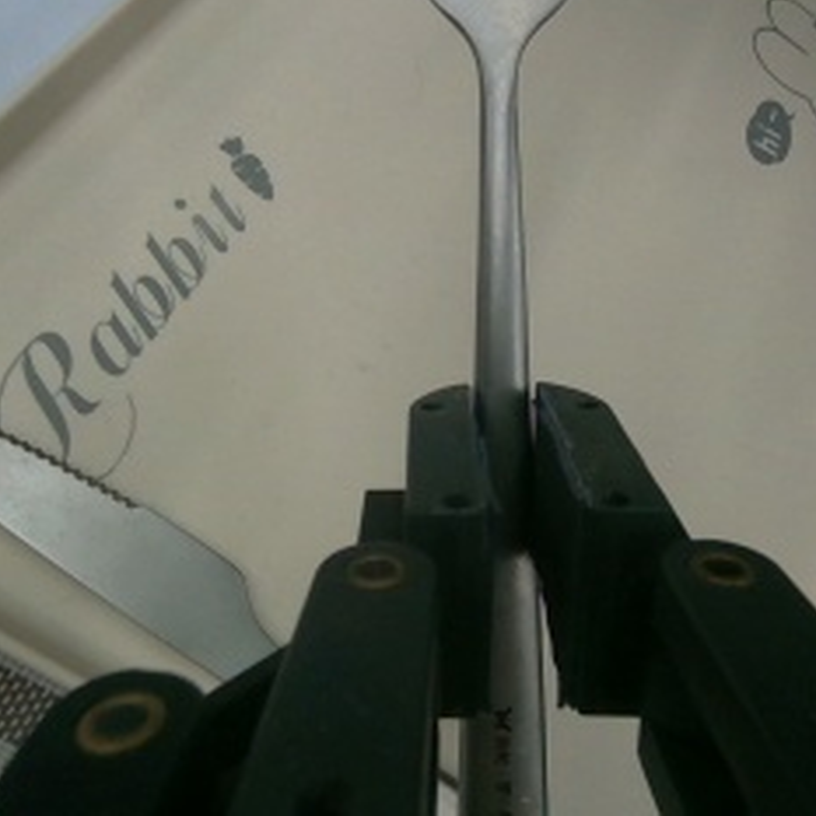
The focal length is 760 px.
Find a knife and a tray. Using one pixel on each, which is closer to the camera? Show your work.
Knife: pixel (155, 572), depth ≈ 16.7 cm
Tray: pixel (166, 281), depth ≈ 18.9 cm
Compare the depths: 16.7 < 18.9
Answer: knife
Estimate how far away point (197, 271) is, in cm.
19.2
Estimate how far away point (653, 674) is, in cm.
6.6
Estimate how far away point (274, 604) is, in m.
0.175
